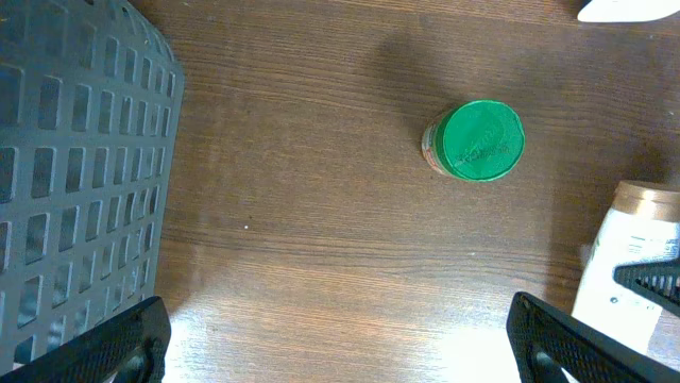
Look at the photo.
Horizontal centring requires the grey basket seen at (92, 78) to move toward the right.
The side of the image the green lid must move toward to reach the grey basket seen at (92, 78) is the left.
